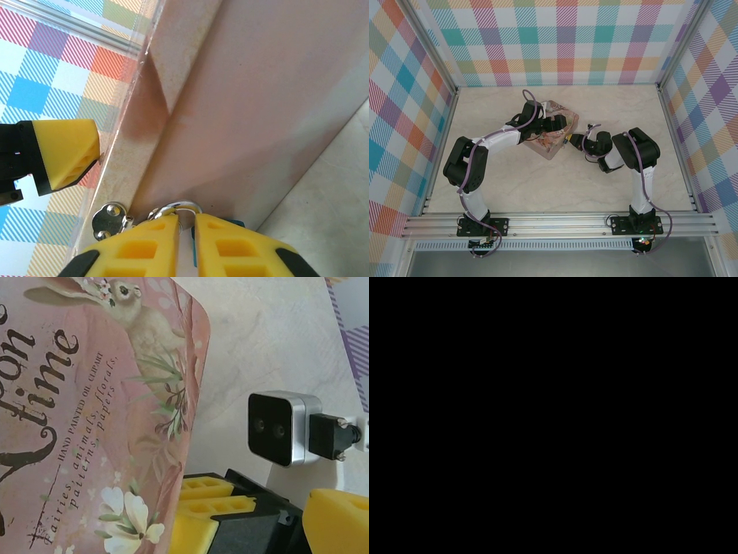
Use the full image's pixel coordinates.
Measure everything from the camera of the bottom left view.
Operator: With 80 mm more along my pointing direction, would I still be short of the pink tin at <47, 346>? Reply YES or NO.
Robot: NO
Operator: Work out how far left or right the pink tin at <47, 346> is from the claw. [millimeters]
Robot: Compared with the fingertips, the pink tin at <47, 346> sits off to the side by 36 mm to the left.
